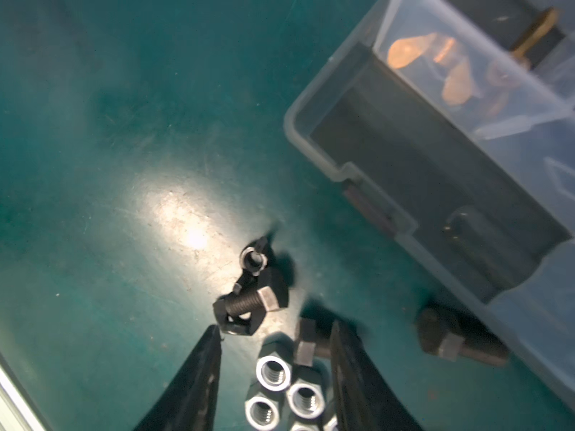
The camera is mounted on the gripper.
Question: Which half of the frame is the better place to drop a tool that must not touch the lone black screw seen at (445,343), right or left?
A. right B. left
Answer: B.

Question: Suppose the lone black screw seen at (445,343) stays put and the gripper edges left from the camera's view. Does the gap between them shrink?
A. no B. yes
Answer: A.

